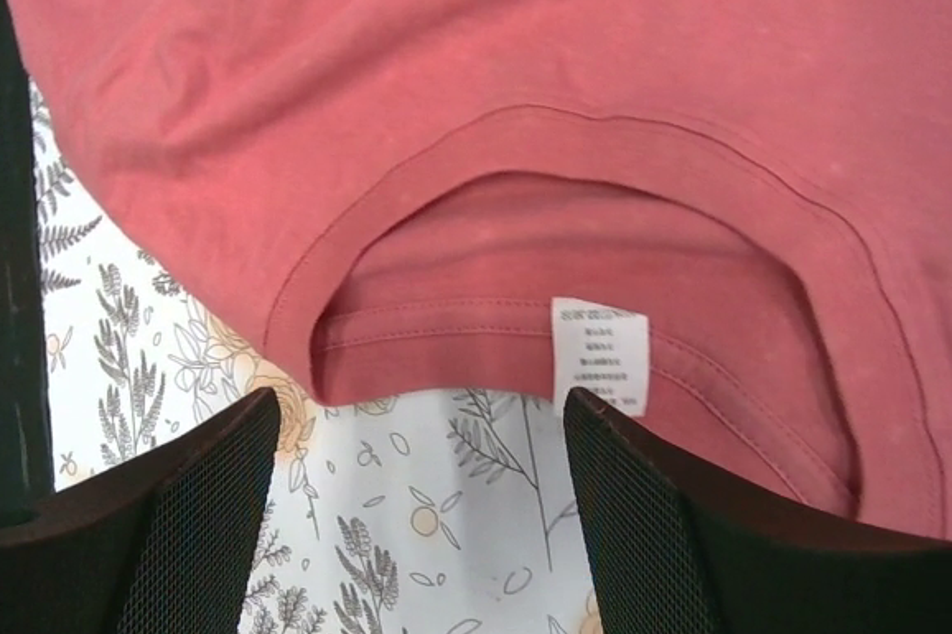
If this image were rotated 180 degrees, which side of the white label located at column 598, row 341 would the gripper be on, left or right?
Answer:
Right
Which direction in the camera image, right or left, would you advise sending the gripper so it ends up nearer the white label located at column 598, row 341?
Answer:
Right
